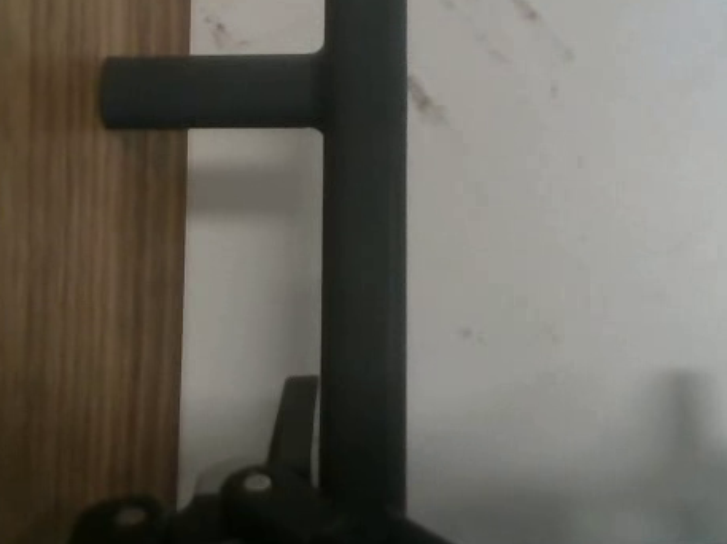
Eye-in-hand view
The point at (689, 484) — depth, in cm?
Roughly 22.4 cm.
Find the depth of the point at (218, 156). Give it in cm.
Roughly 24.4 cm.
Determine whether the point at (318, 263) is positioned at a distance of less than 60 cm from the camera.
Yes.
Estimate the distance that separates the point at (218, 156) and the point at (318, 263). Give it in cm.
Roughly 3.8 cm.
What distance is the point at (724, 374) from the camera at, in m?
Roughly 0.225 m.
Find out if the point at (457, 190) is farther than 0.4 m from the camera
No.
